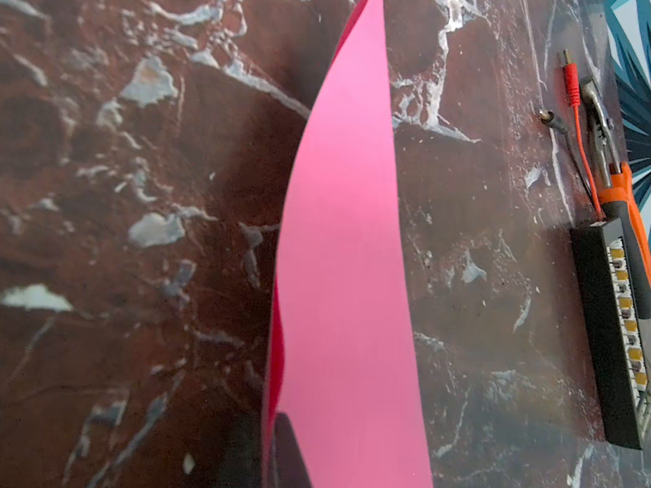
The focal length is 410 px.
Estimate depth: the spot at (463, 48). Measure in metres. Depth: 0.223m.
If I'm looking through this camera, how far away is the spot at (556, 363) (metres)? 0.281m, roughly.
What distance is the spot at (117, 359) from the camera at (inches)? Around 3.2in.
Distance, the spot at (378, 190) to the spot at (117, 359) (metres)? About 0.101m.
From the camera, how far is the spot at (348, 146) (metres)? It's roughly 0.138m from the lens.
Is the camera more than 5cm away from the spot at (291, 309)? yes
